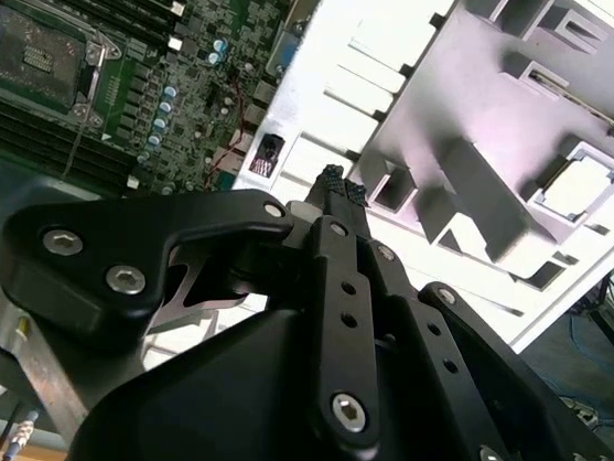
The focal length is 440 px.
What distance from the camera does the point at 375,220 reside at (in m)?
0.407

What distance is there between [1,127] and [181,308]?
31.4cm

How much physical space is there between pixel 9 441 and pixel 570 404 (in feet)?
6.878

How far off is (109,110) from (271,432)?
31.9cm

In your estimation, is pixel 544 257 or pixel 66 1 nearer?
pixel 544 257

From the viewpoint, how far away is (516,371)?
9.8cm

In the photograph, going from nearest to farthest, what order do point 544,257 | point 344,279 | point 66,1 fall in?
1. point 344,279
2. point 544,257
3. point 66,1

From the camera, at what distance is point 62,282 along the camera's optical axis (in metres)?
0.068

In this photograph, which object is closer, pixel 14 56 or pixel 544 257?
pixel 544 257

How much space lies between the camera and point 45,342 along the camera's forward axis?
70mm

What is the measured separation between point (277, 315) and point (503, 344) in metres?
0.058

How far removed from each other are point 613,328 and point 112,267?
4.319 ft

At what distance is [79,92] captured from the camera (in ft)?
1.030

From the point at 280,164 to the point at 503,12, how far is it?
217 millimetres

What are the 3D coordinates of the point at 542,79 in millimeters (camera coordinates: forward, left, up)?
(309, -167, 107)

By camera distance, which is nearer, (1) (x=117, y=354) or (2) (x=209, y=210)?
(1) (x=117, y=354)

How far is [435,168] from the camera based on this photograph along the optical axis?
373 millimetres

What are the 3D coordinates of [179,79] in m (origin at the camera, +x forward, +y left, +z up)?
(0.312, 0.092, 0.108)

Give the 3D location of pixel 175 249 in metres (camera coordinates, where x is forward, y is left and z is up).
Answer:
(0.090, 0.027, -0.004)

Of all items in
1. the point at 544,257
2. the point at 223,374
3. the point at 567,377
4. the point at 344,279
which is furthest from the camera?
the point at 567,377

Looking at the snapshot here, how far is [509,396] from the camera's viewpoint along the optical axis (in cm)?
9.5

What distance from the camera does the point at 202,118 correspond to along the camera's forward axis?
32.9 centimetres

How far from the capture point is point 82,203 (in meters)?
0.084
